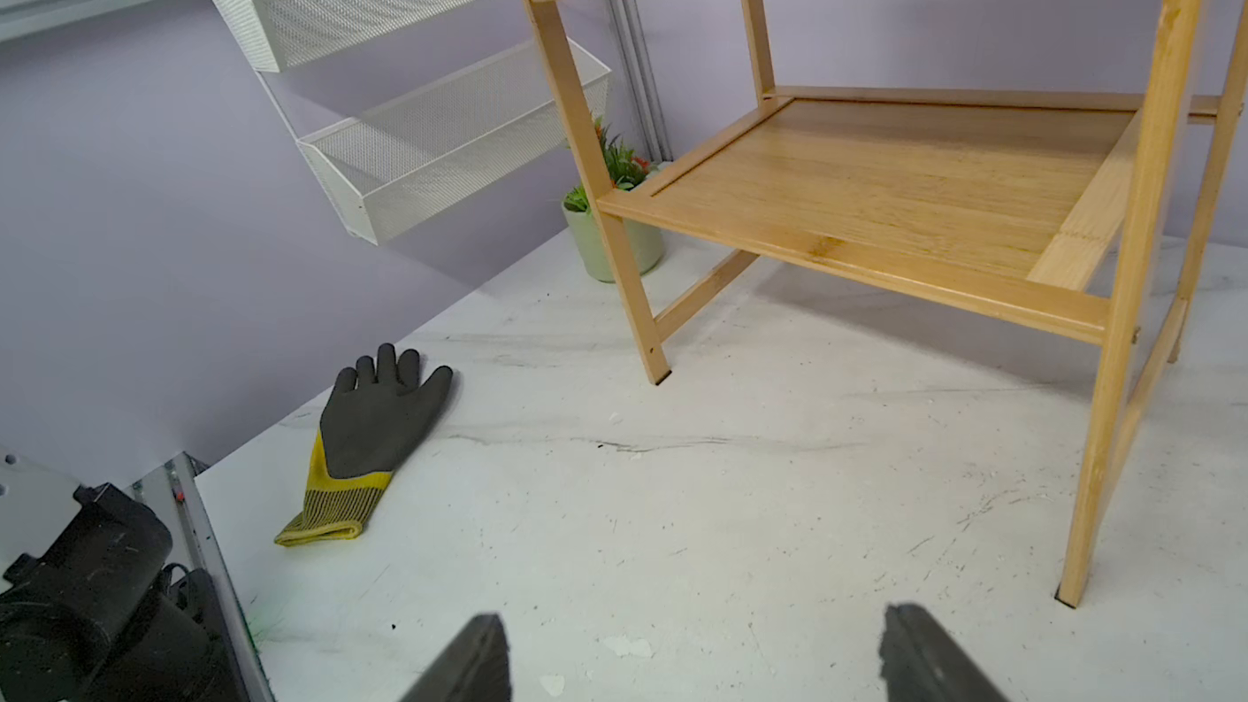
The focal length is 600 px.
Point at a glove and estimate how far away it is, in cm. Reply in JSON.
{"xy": [379, 411], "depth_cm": 58.6}
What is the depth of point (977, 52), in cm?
60.5
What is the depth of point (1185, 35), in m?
0.17
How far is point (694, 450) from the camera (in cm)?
47.6
